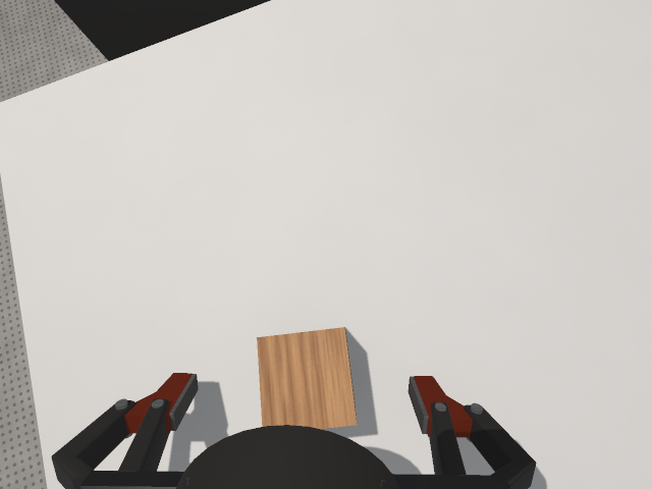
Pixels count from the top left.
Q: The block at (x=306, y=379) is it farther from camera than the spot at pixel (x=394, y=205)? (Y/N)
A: N
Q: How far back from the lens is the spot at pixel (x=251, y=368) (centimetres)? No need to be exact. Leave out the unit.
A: 18
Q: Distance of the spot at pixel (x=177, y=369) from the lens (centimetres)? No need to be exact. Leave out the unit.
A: 18
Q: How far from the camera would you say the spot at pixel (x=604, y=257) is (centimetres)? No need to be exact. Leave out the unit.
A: 18
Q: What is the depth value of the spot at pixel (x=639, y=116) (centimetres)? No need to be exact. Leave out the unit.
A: 20
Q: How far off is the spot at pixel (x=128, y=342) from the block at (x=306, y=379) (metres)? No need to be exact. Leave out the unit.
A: 0.11
